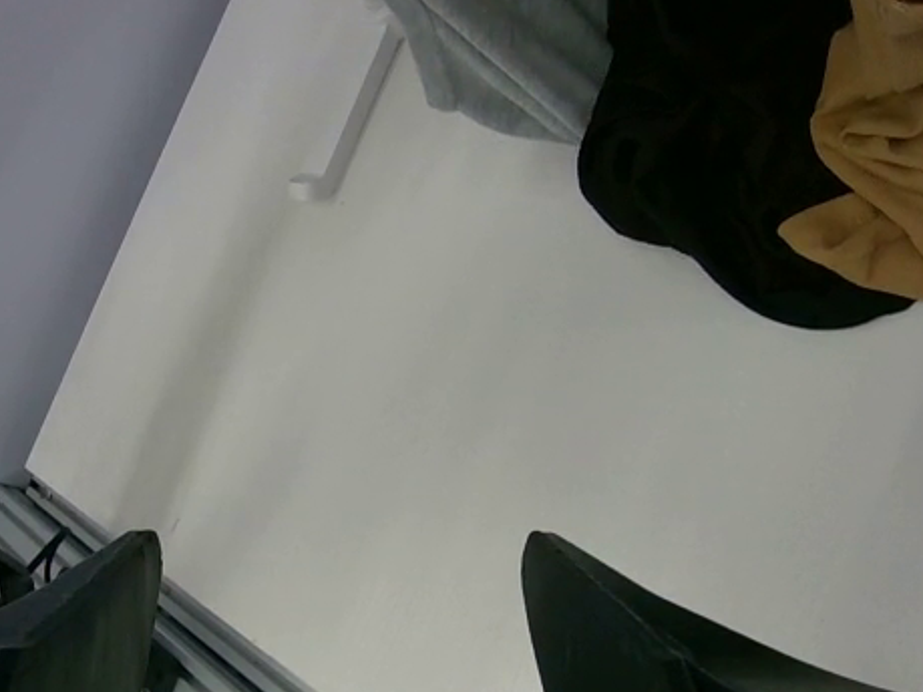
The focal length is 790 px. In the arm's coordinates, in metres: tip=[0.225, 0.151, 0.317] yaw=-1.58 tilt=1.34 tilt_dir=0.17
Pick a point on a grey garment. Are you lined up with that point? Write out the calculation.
Grey garment: at (505, 23)
Spot straight below the gripper: (744, 680)
Error right in the picture: about -0.015 m
Error up in the picture: about 0.298 m
Picture right, in the arm's axes = (cos(yaw), sin(yaw)) = (cos(-1.58), sin(-1.58)) = (-0.009, -1.000)
Picture up, in the arm's axes = (-sin(yaw), cos(yaw)) = (1.000, -0.009)
Move = error right * picture right + error up * picture up = -0.015 * (-0.009, -1.000) + 0.298 * (1.000, -0.009) = (0.298, 0.012) m
New position = tip + move = (0.225, 0.151) + (0.298, 0.012) = (0.523, 0.163) m
Distance to move = sqrt(0.298^2 + 0.012^2) = 0.298 m
Lined up (within 0.02 m)? 0.298 >= 0.02, so no
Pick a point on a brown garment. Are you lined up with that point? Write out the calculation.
Brown garment: at (897, 123)
Spot straight below the gripper: (744, 680)
Error right in the picture: about 0.120 m
Error up in the picture: about 0.212 m
Picture right, in the arm's axes = (cos(yaw), sin(yaw)) = (cos(-1.58), sin(-1.58)) = (-0.009, -1.000)
Picture up, in the arm's axes = (-sin(yaw), cos(yaw)) = (1.000, -0.009)
Move = error right * picture right + error up * picture up = 0.120 * (-0.009, -1.000) + 0.212 * (1.000, -0.009) = (0.211, -0.122) m
New position = tip + move = (0.225, 0.151) + (0.211, -0.122) = (0.436, 0.029) m
Distance to move = sqrt(0.211^2 + (-0.122)^2) = 0.244 m
Lined up (within 0.02 m)? 0.244 >= 0.02, so no
